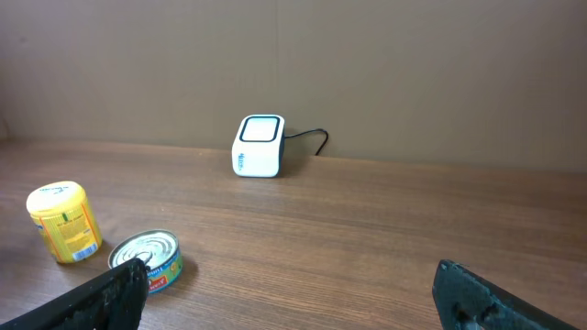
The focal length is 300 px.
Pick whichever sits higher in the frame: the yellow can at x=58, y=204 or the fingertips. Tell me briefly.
The yellow can at x=58, y=204 is higher in the frame.
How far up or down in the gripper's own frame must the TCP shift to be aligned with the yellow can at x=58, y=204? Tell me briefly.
You'd move 4.4 inches down.
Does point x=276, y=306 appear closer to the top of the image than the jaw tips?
No.
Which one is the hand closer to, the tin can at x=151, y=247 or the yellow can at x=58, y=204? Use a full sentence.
For the tin can at x=151, y=247 versus the yellow can at x=58, y=204, the item nearer the tool tip is the tin can.
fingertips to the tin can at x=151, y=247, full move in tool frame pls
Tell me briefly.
You'd move 6.3 inches left, 6.2 inches down and 7.7 inches forward.
